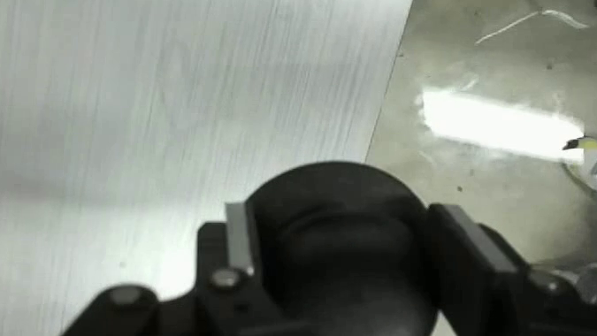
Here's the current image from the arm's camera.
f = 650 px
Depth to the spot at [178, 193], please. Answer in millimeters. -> 307
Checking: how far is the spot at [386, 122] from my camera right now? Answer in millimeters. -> 325
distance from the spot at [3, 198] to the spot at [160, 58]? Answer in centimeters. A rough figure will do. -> 10
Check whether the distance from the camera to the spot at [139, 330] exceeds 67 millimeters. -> Yes
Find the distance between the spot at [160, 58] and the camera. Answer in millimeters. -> 284
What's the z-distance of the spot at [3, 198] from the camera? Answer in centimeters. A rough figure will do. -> 28
